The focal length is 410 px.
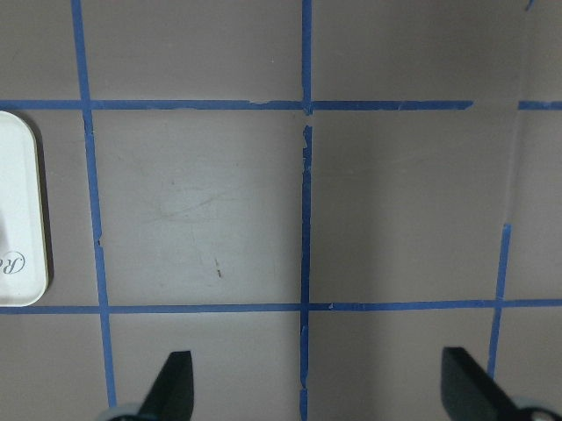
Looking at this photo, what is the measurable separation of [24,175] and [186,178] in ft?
0.585

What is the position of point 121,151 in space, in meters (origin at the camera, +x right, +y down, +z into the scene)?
(-0.179, -0.068, 0.452)

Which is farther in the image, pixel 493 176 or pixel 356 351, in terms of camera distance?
pixel 356 351

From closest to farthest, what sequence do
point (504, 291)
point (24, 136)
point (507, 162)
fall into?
point (24, 136), point (507, 162), point (504, 291)

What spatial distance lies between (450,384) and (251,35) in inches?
15.49

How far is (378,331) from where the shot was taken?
20.01 inches

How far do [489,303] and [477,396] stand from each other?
439 mm

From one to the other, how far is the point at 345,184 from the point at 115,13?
30.5cm

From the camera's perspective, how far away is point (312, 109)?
0.450m

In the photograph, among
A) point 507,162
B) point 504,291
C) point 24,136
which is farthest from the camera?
point 504,291

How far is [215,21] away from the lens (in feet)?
1.402

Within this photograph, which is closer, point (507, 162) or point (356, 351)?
point (507, 162)

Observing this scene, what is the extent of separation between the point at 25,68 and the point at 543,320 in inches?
26.54

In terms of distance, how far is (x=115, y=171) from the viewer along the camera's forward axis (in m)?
0.456

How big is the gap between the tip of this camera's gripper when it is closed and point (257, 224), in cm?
32.0

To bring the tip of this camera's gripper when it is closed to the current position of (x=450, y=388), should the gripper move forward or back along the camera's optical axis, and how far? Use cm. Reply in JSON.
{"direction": "back", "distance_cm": 2.2}

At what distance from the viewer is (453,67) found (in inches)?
17.52

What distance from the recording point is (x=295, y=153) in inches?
18.07

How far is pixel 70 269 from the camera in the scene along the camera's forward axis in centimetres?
47.8

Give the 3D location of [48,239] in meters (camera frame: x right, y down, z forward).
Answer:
(-0.271, 0.032, 0.470)

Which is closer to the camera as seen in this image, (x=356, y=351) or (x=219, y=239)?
(x=219, y=239)

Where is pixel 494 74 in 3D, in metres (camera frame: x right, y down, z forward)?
(0.233, -0.152, 0.448)

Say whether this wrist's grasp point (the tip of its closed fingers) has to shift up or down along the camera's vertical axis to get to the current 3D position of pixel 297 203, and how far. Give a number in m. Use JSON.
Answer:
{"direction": "up", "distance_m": 0.067}

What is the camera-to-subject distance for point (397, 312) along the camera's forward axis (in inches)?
19.82

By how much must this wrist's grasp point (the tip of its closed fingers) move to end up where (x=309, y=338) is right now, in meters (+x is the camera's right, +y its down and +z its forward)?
(0.020, 0.099, 0.346)

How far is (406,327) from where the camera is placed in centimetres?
50.8

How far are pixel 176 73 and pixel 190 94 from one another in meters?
0.026
